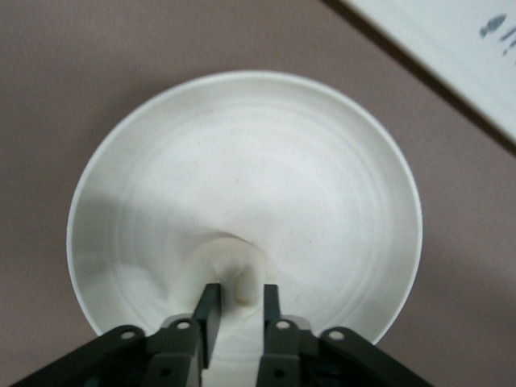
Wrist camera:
From the lens, the small pale bun at (242, 276) is about 17 cm away.
